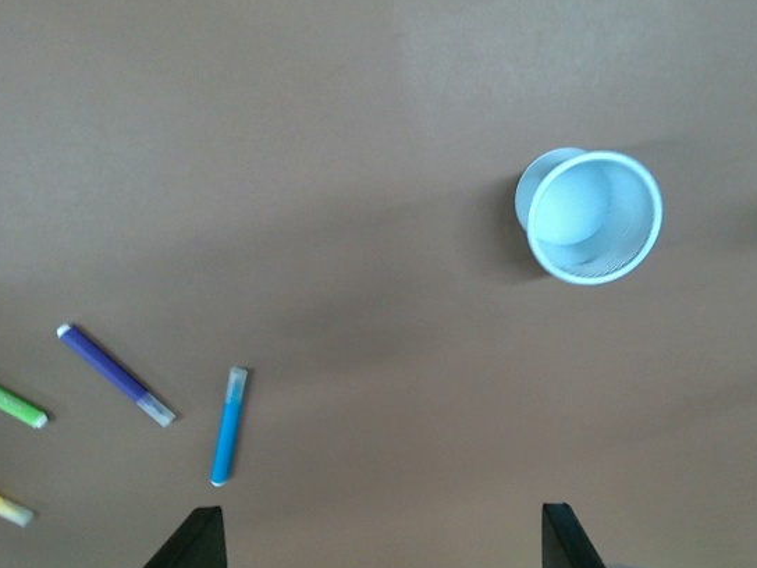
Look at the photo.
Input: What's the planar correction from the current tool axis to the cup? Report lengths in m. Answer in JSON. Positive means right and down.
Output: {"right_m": 0.152, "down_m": -0.119}
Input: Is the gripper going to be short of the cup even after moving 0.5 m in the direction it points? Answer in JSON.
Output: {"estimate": false}
